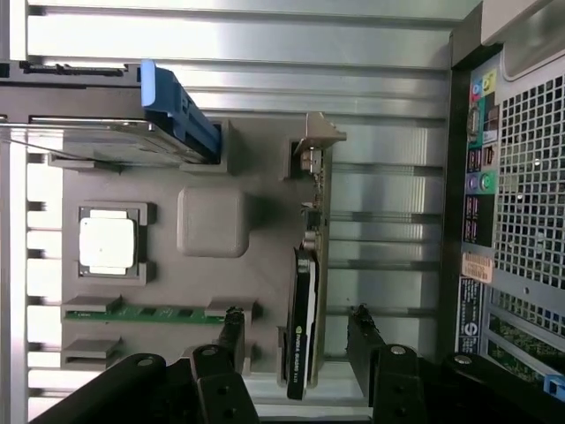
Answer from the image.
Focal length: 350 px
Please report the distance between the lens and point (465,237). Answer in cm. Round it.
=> 27 cm
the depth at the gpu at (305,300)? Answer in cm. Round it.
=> 21 cm
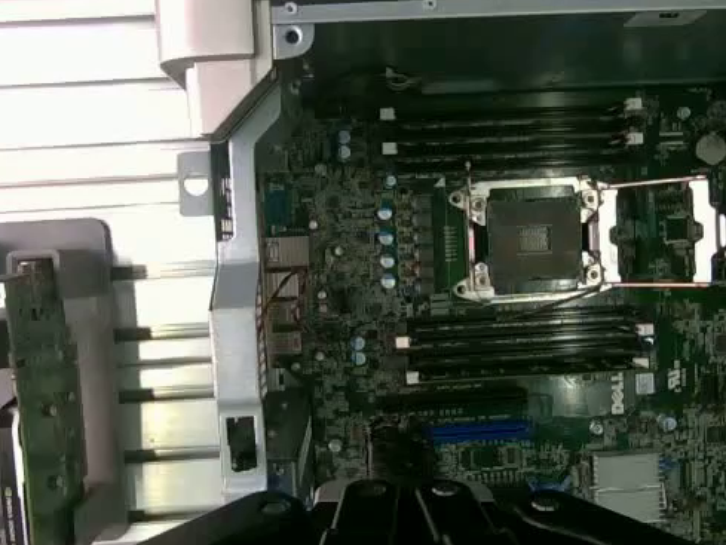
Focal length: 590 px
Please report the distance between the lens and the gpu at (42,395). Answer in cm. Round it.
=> 31 cm
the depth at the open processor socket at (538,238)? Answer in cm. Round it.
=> 36 cm
